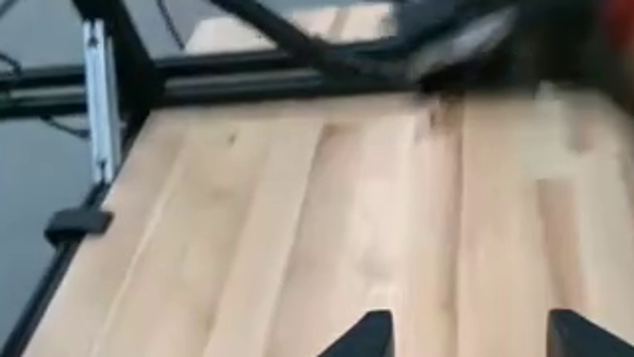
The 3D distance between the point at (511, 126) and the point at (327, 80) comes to 19 cm.
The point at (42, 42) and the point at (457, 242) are 253 cm apart.
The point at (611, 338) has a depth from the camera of 9 cm.
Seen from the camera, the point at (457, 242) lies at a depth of 49 cm.
